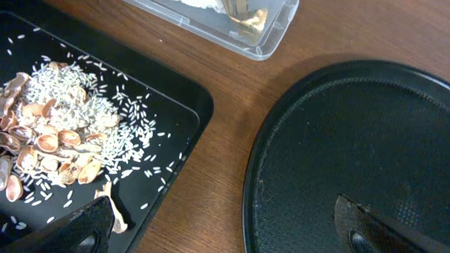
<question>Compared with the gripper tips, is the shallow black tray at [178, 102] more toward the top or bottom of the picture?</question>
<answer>The shallow black tray at [178, 102] is closer to the top edge than the gripper tips.</answer>
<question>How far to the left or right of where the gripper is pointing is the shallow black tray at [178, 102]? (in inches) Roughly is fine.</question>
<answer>Estimate: 2in left.</answer>
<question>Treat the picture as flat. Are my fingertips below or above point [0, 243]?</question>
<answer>In the picture, the fingertips are above point [0, 243].</answer>
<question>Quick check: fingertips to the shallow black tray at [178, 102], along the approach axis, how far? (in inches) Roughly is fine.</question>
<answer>Around 6in to go.</answer>
